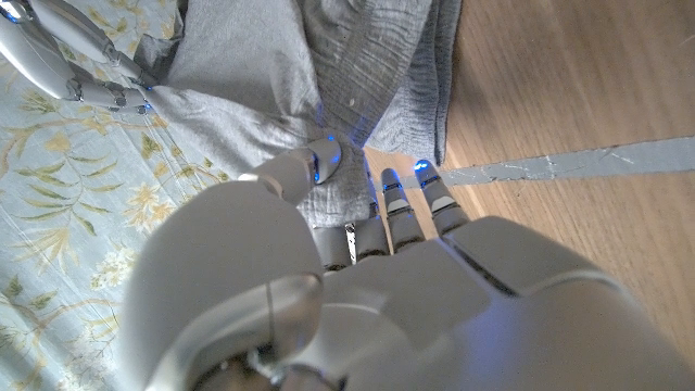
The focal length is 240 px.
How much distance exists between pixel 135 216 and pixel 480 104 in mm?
716

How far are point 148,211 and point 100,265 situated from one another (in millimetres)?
142

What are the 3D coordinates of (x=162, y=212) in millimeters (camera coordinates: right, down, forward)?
(-439, 24, 589)

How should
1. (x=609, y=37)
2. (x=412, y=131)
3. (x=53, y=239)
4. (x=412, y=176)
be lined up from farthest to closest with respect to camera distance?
(x=53, y=239), (x=412, y=176), (x=412, y=131), (x=609, y=37)

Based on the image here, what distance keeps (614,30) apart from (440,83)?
0.099m

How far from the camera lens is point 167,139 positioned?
59.7 cm

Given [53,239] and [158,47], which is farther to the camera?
[53,239]

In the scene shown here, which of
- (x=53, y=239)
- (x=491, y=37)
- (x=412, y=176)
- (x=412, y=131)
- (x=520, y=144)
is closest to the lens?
(x=491, y=37)

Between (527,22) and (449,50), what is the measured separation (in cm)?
5.0

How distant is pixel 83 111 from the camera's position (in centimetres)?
54.4

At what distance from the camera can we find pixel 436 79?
0.200 meters

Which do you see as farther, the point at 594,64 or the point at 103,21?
the point at 103,21

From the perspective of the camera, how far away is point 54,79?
0.277 metres

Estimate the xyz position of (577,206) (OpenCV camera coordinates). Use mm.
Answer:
(172, 4, 178)

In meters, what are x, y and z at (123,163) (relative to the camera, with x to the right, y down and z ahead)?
(-0.513, -0.082, 0.566)

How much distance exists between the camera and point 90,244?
54.2 cm

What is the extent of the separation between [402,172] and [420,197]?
0.041m

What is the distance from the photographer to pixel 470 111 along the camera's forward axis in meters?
0.201

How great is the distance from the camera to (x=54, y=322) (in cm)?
51.9

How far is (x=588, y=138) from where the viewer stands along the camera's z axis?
0.150m

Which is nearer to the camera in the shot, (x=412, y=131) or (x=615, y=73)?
(x=615, y=73)

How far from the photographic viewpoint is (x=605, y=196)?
16.0cm

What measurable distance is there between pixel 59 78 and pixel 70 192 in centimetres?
39.0
